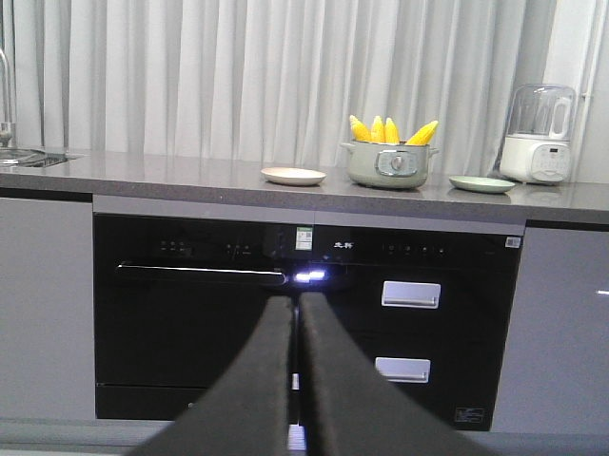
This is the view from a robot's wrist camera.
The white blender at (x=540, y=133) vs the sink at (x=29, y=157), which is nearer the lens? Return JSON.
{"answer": "sink"}
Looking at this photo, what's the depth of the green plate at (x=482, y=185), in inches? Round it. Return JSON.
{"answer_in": 56}
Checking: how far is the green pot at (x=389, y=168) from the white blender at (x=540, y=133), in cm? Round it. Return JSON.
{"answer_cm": 76}
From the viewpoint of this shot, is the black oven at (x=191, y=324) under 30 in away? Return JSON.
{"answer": false}
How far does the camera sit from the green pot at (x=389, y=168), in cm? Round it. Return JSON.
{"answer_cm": 132}
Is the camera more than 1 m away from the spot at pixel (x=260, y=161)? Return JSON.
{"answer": true}
